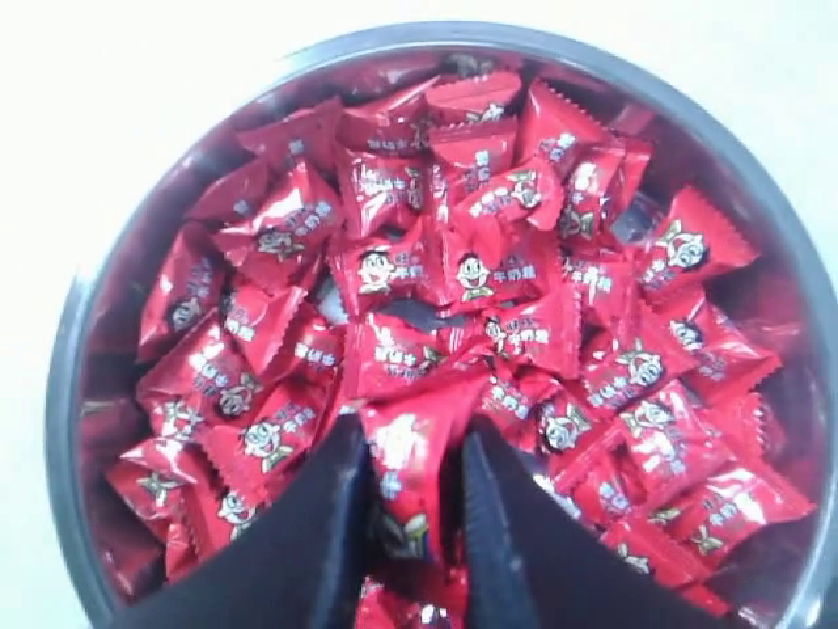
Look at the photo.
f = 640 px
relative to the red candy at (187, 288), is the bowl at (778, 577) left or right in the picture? right
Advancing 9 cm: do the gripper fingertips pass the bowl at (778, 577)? yes
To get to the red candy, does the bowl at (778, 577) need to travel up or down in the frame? up
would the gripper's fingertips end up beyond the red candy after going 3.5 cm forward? no
